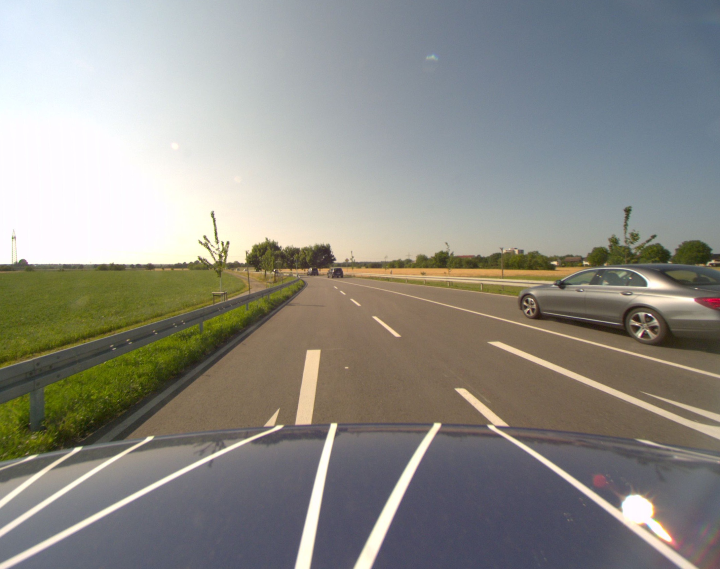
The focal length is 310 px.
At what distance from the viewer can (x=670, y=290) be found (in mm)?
5876

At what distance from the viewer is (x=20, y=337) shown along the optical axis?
14852 mm

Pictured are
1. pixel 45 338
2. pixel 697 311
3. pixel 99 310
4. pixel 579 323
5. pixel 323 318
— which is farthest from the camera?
pixel 99 310

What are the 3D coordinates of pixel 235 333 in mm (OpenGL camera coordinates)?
(-3171, -1234, -7485)

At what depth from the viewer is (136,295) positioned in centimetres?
3427

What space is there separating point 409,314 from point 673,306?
6.60m

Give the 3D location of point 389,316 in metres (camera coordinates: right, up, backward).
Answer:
(0.94, -1.07, -10.74)

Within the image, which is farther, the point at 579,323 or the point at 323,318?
the point at 323,318

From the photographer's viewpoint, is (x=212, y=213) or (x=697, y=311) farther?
(x=212, y=213)

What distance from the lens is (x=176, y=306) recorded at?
26340 mm

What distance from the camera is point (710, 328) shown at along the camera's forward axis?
5090 millimetres

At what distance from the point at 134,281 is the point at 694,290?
83255 millimetres

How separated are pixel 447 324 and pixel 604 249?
1144 cm

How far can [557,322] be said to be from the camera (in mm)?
8018

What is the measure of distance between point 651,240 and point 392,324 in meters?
13.7

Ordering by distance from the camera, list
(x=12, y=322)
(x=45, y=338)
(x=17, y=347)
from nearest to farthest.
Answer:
1. (x=17, y=347)
2. (x=45, y=338)
3. (x=12, y=322)

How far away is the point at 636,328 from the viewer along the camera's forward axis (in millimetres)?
6094

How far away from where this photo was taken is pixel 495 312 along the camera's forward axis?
36.3 ft

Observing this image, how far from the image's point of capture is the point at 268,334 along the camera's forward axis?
26.3ft

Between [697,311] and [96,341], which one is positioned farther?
[96,341]

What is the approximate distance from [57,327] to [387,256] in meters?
35.8

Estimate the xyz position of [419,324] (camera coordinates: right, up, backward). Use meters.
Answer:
(1.67, -1.15, -9.21)

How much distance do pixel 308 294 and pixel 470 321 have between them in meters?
12.9
